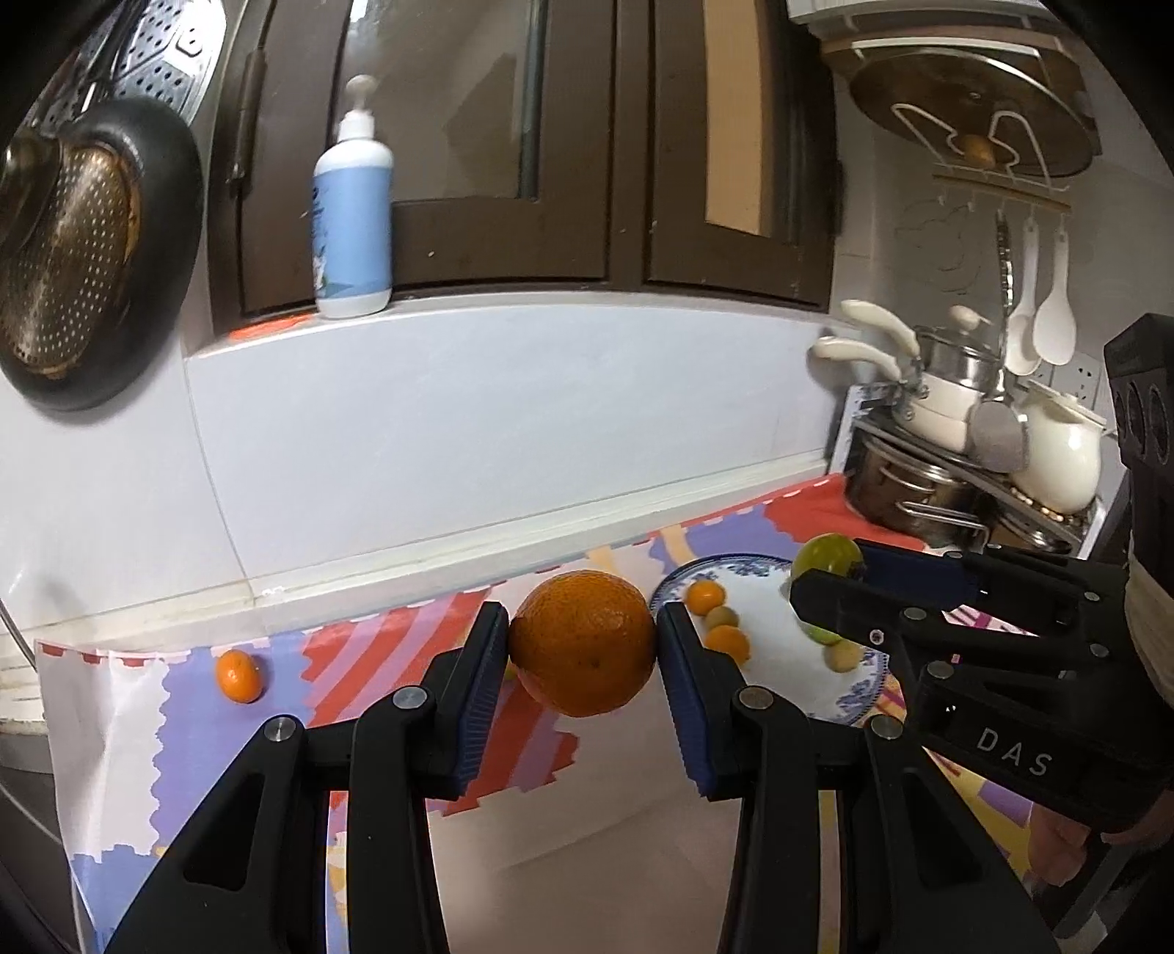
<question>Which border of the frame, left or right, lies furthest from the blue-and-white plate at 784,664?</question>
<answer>Left</answer>
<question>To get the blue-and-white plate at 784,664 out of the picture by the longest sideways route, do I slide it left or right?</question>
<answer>Left</answer>
